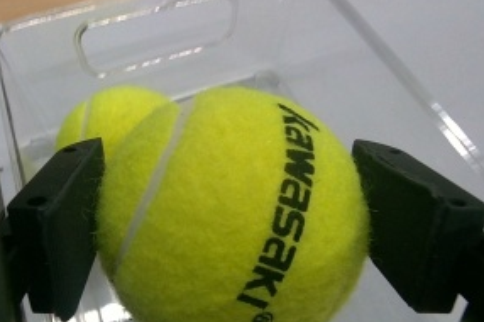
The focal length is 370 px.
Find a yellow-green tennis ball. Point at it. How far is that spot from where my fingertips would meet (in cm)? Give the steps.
Where the fingertips would meet: at (218, 180), depth ≈ 10.8 cm
Yellow-green tennis ball: at (234, 209), depth ≈ 7.5 cm
Ahead = object depth − fingertip depth = 7.5 − 10.8 = -3.3 cm
Right of the fingertips ≈ 0.2 cm
Down from the fingertips ≈ 0.7 cm
Straight-line distance = √(ahead² + right² + down²) = √((-3.3)² + 0.2² + 0.7²) = 3.4 cm
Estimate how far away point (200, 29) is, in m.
0.256
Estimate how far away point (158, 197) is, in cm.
8.0
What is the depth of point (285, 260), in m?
0.077
